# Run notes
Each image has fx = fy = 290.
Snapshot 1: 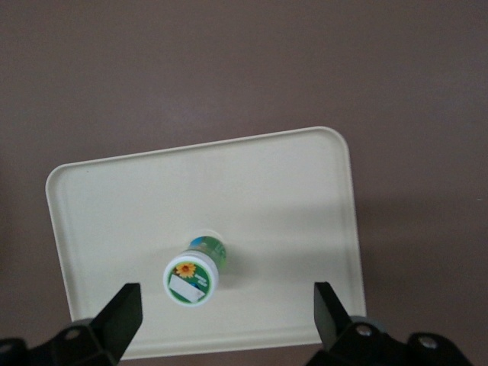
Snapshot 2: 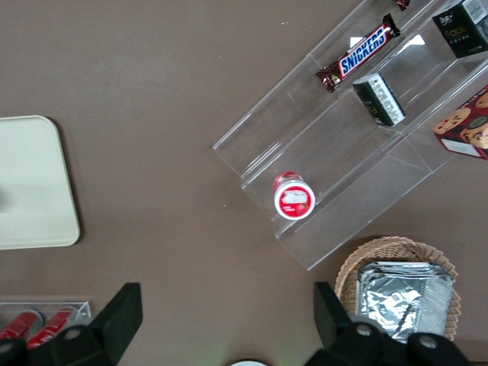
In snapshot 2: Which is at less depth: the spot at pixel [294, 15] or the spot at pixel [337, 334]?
The spot at pixel [337, 334].
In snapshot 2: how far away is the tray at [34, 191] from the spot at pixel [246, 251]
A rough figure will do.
44cm.
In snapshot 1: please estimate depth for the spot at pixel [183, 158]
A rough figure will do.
37cm.
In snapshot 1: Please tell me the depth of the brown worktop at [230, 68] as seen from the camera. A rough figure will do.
36cm.
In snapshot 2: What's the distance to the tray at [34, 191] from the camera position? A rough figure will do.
59cm.
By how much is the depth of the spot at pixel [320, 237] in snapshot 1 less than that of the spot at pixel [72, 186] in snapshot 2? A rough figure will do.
22cm.
